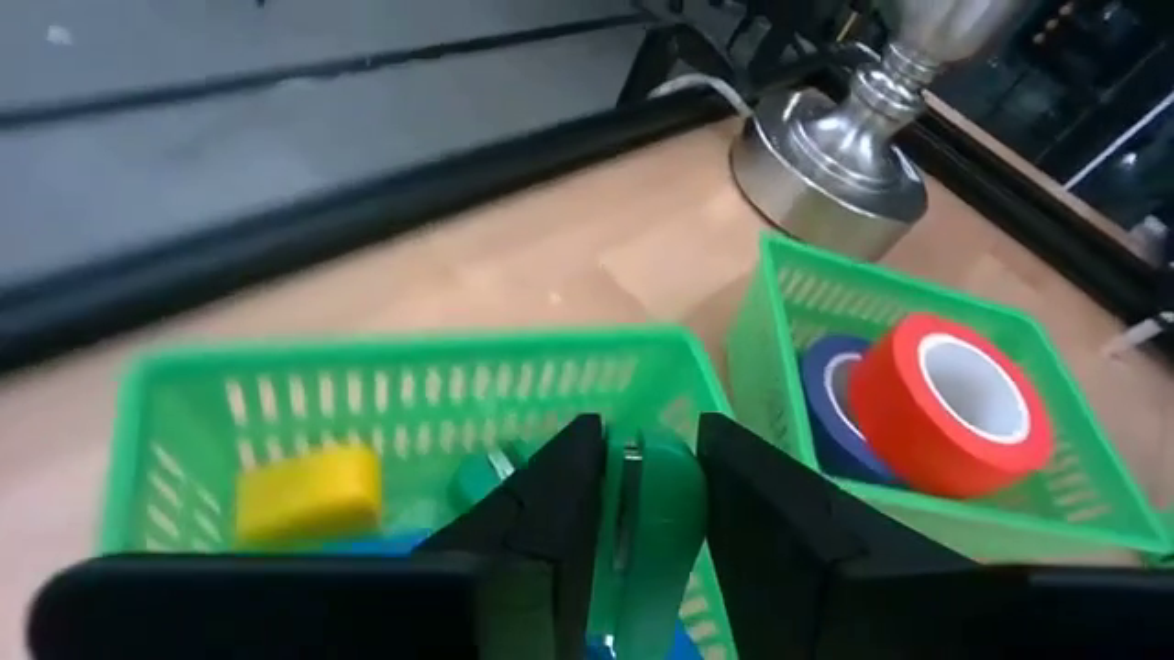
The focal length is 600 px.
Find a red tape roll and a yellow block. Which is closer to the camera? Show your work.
Red tape roll: at (954, 404), depth ~ 19.7 cm
Yellow block: at (314, 494), depth ~ 15.8 cm
Depths: 15.8 < 19.7
Closer: yellow block
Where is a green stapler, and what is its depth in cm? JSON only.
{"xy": [641, 495], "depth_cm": 8.9}
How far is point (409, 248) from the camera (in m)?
0.25
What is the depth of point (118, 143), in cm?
127.3
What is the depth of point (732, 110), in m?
0.42
